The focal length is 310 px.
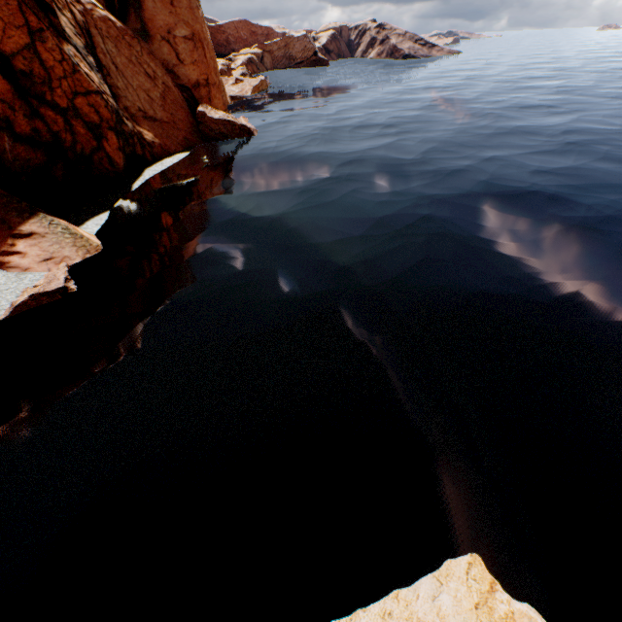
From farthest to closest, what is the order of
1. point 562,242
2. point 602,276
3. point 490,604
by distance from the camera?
1. point 562,242
2. point 602,276
3. point 490,604

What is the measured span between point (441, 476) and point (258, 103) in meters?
53.9

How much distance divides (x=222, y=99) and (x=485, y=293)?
136 feet

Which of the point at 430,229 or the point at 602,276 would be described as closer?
the point at 602,276

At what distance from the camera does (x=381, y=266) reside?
42.6ft

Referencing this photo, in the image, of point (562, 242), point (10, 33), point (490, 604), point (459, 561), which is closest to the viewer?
point (490, 604)

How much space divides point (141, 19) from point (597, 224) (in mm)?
40966

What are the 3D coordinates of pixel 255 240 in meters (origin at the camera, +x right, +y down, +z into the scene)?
(-2.72, -3.43, 15.14)

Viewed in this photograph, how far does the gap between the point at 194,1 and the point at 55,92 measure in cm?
2614

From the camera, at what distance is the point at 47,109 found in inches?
712

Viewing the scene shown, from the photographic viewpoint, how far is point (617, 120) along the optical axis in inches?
1161

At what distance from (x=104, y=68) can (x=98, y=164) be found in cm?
839

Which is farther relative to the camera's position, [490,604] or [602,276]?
[602,276]

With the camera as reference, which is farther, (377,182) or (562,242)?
(377,182)

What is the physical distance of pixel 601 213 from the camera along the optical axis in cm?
1565

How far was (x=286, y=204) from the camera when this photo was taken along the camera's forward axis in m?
18.2

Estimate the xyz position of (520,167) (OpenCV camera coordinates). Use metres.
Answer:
(14.15, -9.69, 21.02)

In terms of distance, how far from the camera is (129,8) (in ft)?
95.2

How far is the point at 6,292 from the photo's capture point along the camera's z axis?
12.4 metres

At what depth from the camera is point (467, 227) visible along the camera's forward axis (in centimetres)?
1512

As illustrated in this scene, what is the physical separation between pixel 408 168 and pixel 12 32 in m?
23.6

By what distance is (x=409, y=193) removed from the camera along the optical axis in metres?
18.5

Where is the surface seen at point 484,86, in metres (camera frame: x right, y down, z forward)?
(27.61, -35.81, 49.50)
